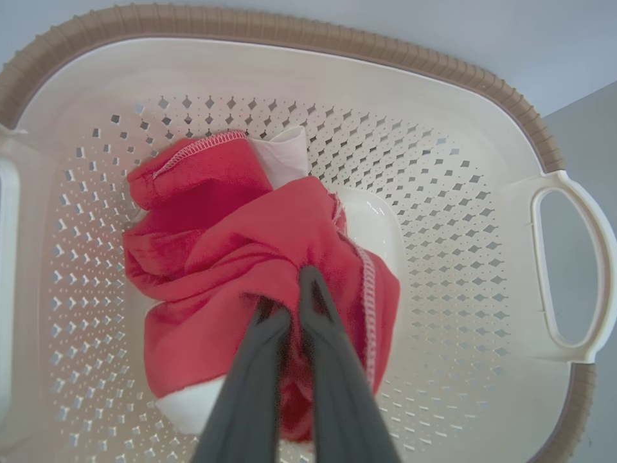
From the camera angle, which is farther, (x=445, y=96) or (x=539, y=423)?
(x=445, y=96)

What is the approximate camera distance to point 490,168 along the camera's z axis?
198 millimetres

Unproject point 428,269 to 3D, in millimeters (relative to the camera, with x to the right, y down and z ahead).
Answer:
(90, 29, 236)

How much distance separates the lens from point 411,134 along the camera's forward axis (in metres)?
0.22

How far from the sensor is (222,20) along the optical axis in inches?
6.00

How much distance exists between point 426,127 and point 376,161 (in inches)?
1.86

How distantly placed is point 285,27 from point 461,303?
19.8cm

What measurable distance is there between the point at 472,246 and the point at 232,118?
18.0cm

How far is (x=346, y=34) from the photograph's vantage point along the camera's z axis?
17.1 cm

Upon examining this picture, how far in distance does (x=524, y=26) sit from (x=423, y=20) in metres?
0.06

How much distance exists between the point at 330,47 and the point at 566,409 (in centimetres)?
22.2

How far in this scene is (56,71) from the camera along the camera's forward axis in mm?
135

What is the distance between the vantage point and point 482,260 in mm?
202

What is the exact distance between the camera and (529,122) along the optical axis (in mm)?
175

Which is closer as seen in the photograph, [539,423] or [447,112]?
[539,423]

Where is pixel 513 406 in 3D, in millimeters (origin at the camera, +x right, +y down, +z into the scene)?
(113, 96, 166)

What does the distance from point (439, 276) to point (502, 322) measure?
0.167ft

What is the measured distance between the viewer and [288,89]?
0.641ft

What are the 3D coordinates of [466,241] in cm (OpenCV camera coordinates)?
(10.6, 0.7, 21.2)

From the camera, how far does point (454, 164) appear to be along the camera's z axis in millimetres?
214
